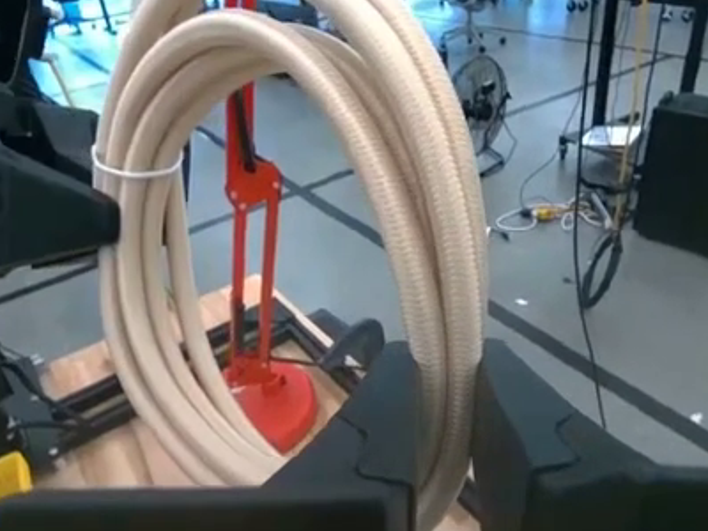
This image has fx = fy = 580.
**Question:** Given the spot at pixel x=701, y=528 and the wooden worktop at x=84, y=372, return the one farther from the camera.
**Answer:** wooden worktop at x=84, y=372

